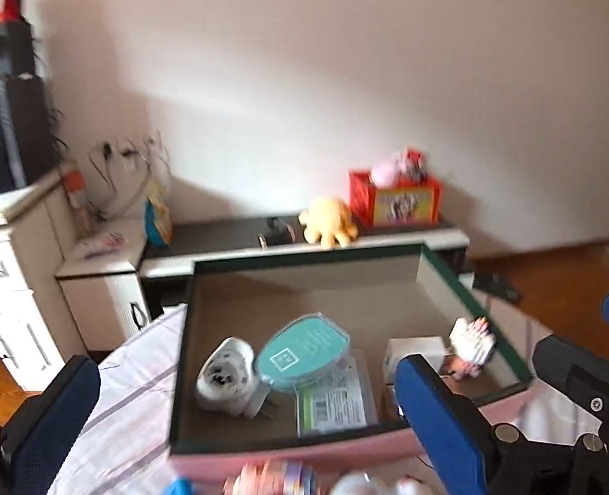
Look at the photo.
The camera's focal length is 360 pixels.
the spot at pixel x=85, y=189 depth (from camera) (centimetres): 119.3
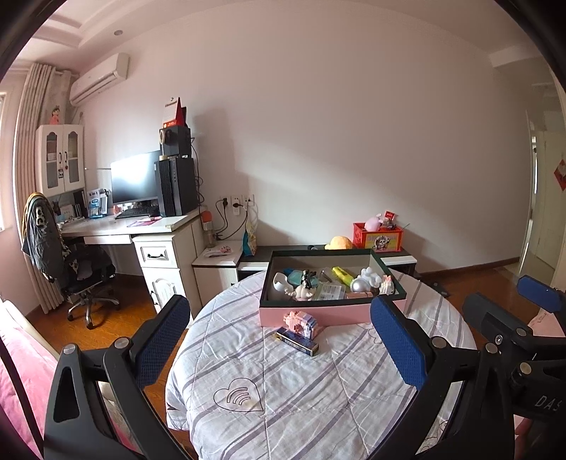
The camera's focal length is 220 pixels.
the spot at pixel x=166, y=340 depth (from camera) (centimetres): 7.8
